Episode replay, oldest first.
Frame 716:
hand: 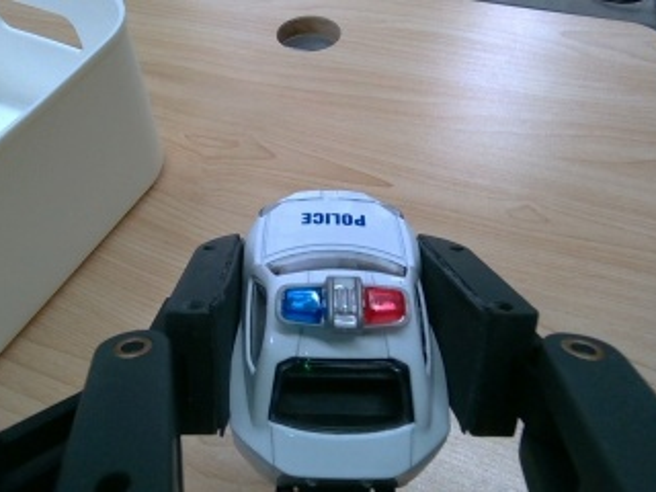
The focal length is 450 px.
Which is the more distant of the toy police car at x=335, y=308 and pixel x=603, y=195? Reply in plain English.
It would be pixel x=603, y=195.
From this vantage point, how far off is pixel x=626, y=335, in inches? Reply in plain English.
8.3 inches.
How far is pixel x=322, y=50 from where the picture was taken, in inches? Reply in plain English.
Approximately 13.0 inches.
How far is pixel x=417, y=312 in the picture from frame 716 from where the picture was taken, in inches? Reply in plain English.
Approximately 3.3 inches.
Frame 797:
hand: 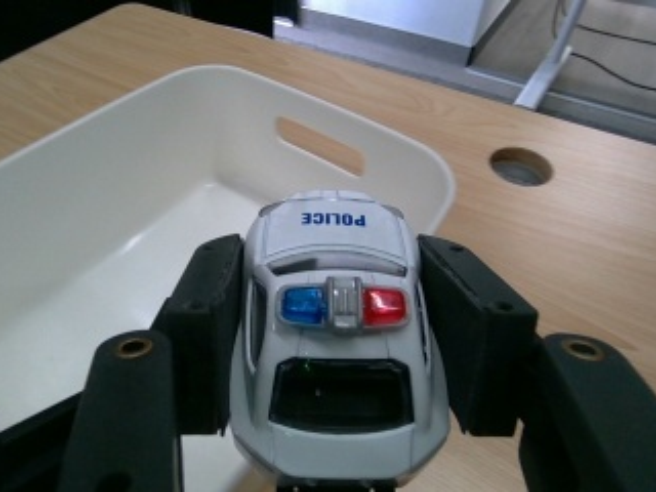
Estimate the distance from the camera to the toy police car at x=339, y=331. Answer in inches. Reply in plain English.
3.0 inches.
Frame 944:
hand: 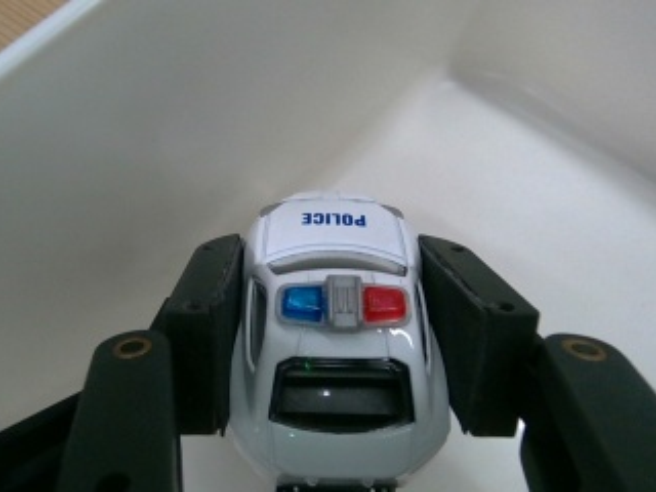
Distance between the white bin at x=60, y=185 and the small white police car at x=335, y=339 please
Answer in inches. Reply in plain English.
About 2.2 inches, straight-line.
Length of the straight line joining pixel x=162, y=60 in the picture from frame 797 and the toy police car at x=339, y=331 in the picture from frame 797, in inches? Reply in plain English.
Around 19.8 inches.
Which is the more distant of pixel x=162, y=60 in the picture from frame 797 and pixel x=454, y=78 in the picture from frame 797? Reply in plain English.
Pixel x=454, y=78 in the picture from frame 797 is the farther one.
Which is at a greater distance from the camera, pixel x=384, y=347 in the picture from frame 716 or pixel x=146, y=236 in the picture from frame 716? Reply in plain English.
Pixel x=146, y=236 in the picture from frame 716 is deeper.
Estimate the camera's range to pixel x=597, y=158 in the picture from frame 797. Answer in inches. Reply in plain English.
The camera is 15.2 inches from pixel x=597, y=158 in the picture from frame 797.
